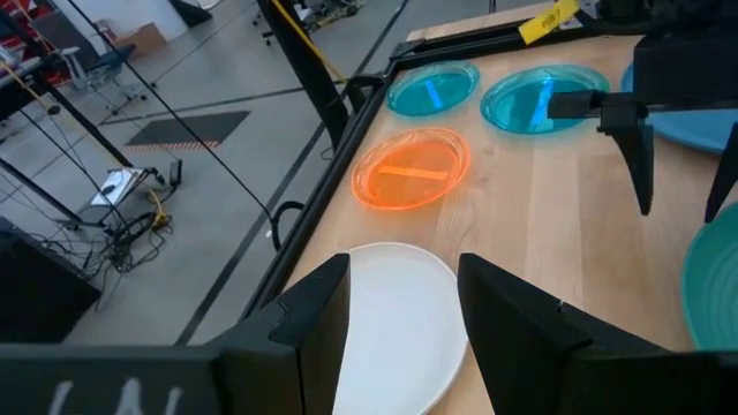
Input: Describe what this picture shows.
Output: A robot gripper is over a table holding several colorful plates, with another gripper at the right and a cluttered workshop floor with cables in the background.
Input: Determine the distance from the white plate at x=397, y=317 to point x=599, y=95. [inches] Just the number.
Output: 10.0
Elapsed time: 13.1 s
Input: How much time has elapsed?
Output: 13.1 s
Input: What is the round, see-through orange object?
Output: It is a plate with a strip of tape across it.
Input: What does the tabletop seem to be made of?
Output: Light-colored wood
